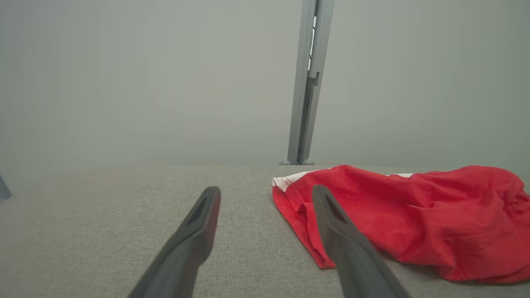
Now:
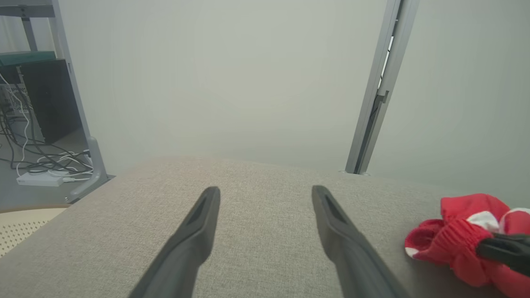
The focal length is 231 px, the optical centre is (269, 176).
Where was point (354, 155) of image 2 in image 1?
[294, 144]
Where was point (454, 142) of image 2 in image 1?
[388, 119]
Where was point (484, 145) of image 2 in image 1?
[416, 120]
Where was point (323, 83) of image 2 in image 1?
[250, 68]
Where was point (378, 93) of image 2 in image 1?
[309, 75]
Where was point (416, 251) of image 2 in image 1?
hidden
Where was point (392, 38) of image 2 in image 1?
[316, 16]
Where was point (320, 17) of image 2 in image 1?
out of view
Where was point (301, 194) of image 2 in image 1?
[223, 202]
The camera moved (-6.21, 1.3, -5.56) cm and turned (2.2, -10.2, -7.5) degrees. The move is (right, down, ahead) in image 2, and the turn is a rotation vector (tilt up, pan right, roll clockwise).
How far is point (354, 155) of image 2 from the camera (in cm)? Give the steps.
Same point in image 1: (294, 144)
Lens distortion: small
With the camera's turn undone = (294, 144) rotated by (-2.2, 10.2, 7.5) degrees = (340, 158)
Shift in x = 340 - 354 = -14 px
Pixels from centre = 340 - 269 = 71 px
Depth = (focal length * move right - pixels from centre * move ahead) / shift = (231 * (-6.21) - 71 * (-5.56)) / (-14) = (-1434.51 - (-394.76)) / (-14) = -1039.75 / (-14) = 74.3 cm
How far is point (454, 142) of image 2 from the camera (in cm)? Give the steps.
Same point in image 1: (388, 119)
Lens distortion: small
With the camera's turn undone = (388, 119) rotated by (-2.2, 10.2, 7.5) degrees = (452, 143)
Shift in x = 452 - 454 = -2 px, too small to triangulate
Depth by eye ≈ 66.2 cm
